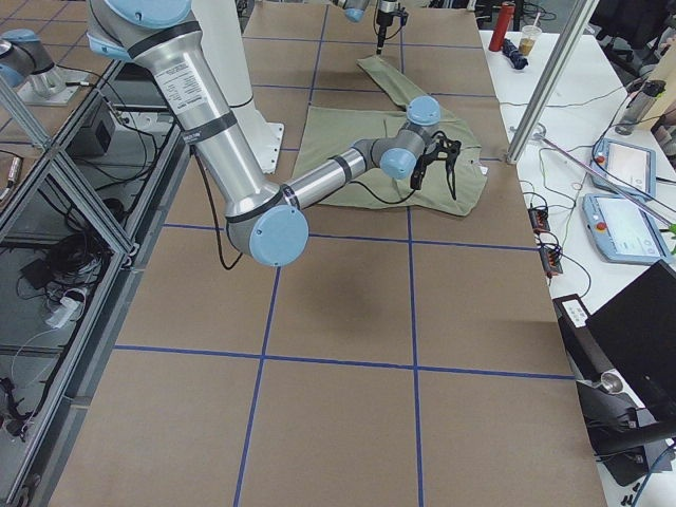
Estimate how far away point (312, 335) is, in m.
1.057
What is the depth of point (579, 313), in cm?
112.8
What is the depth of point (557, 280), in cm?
127.1
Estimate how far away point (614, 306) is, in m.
0.920
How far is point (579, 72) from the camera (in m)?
1.977
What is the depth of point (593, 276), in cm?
127.9
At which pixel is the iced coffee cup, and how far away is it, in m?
(527, 38), 2.037 m
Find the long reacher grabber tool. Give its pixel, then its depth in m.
(541, 131), 1.688 m
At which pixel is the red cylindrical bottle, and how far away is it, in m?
(503, 23), 1.964 m
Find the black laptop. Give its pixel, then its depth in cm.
(628, 341), 89.7 cm
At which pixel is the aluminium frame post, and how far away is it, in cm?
(580, 16), 102.1 cm
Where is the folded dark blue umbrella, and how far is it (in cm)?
(510, 50), 202.3 cm
